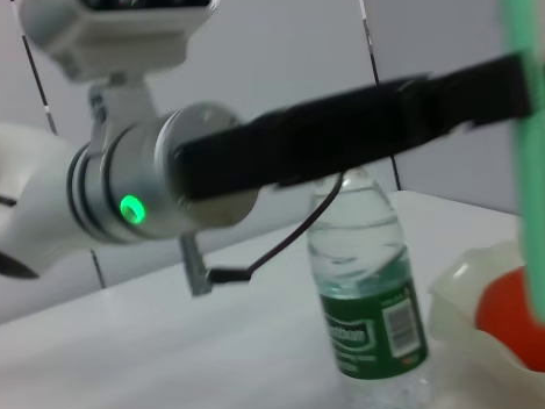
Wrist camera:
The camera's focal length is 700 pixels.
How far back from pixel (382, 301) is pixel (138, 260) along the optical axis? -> about 43.8 centimeters
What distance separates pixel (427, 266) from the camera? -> about 67.4 centimeters
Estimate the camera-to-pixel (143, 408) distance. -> about 53.0 centimeters
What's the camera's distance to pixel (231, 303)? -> about 69.5 centimeters
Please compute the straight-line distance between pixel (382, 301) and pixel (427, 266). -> about 27.5 centimeters
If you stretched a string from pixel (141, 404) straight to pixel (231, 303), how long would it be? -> about 17.8 centimeters
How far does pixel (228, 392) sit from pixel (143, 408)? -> about 6.5 centimeters
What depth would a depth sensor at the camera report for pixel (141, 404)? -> about 53.5 centimeters
